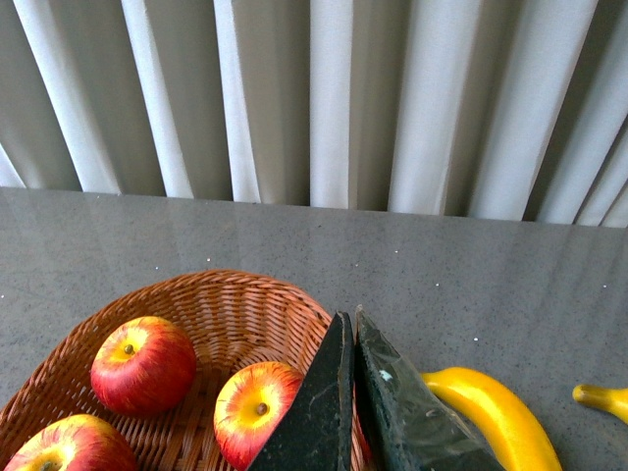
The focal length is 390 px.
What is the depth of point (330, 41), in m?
0.490
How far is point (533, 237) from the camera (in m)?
0.572
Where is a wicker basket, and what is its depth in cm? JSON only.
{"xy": [240, 318], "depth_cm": 37.7}
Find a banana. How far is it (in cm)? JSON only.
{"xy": [522, 446], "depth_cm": 27.1}
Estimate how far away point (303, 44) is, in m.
0.539
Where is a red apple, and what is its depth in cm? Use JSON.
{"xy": [256, 397], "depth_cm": 25.2}
